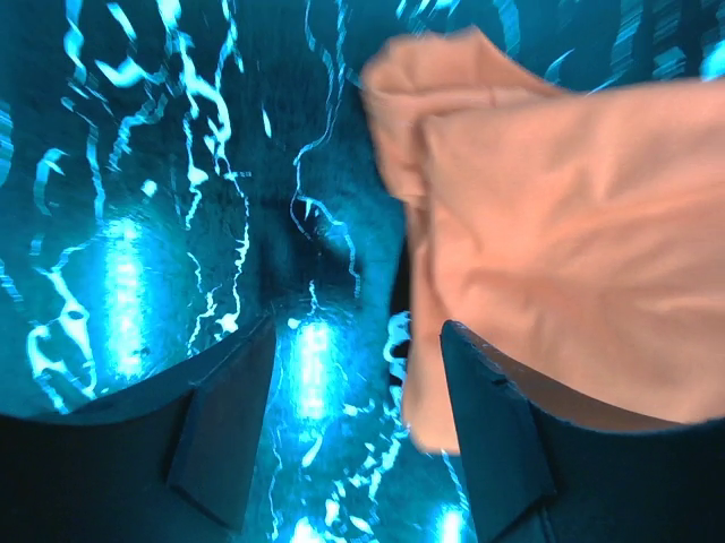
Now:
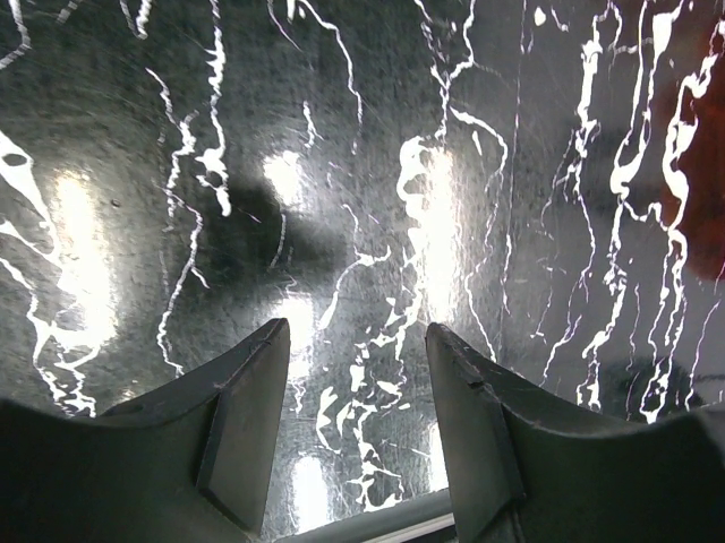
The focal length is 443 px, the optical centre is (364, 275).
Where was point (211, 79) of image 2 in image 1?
[236, 261]
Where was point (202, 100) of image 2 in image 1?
[227, 276]
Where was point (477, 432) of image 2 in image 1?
on the gripper
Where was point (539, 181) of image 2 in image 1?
hidden
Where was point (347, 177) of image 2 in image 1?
[340, 340]
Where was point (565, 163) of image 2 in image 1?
hidden
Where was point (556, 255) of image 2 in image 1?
hidden
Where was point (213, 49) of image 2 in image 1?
[241, 238]
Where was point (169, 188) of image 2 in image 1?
[190, 342]
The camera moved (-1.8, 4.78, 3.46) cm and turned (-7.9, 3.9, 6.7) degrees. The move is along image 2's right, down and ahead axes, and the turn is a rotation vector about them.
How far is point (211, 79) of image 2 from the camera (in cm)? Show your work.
Same point in image 1: (236, 261)
Lens distortion: small
Without the rotation = (236, 261) rotated by (7.9, -3.9, -6.7) degrees = (196, 216)
Parallax in y = 216 - 79 = 137 px
Pixels from centre = 216 - 275 = -59 px
Depth = (focal length * move down - pixels from centre * move ahead) / parallax = (443 * 4.78 - (-59) * 3.46) / 137 = (2117.54 - (-204.14)) / 137 = 2321.68 / 137 = 16.9 cm
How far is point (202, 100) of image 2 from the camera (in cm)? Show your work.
Same point in image 1: (227, 276)
Lens distortion: small
Without the rotation = (227, 276) rotated by (7.9, -3.9, -6.7) degrees = (190, 232)
Parallax in y = 232 - 100 = 132 px
Pixels from centre = 232 - 275 = -43 px
Depth = (focal length * move down - pixels from centre * move ahead) / parallax = (443 * 4.78 - (-43) * 3.46) / 132 = (2117.54 - (-148.78)) / 132 = 2266.32 / 132 = 17.2 cm
